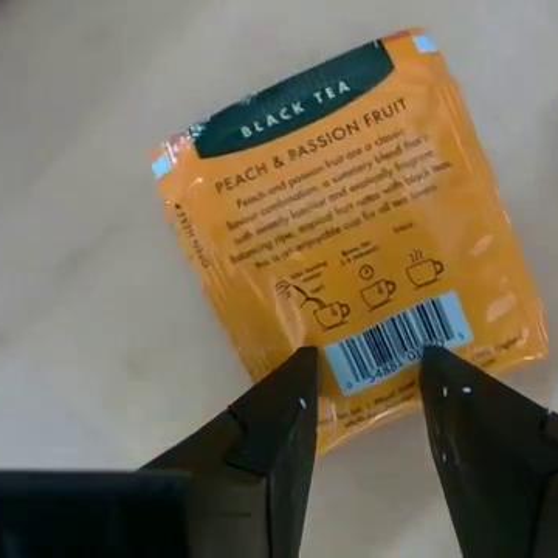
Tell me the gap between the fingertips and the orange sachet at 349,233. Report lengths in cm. approx 3.8 cm
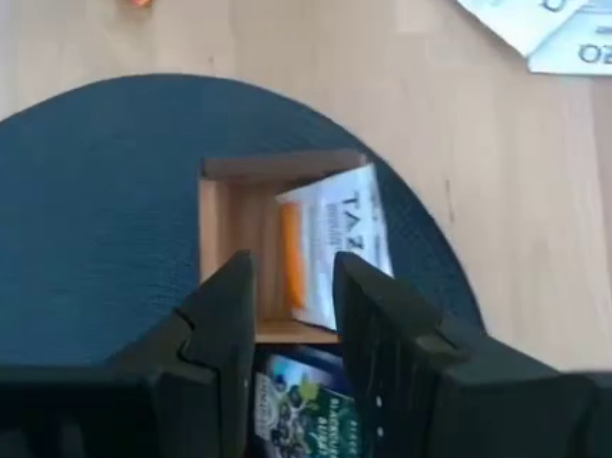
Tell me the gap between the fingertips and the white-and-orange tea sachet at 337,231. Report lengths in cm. approx 9.0 cm
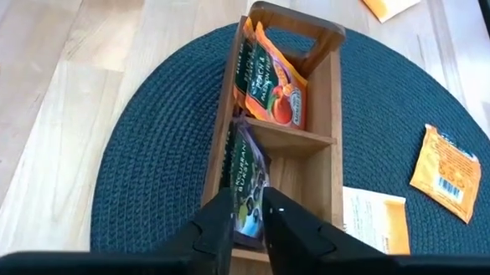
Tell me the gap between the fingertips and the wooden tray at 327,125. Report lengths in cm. approx 10.9 cm
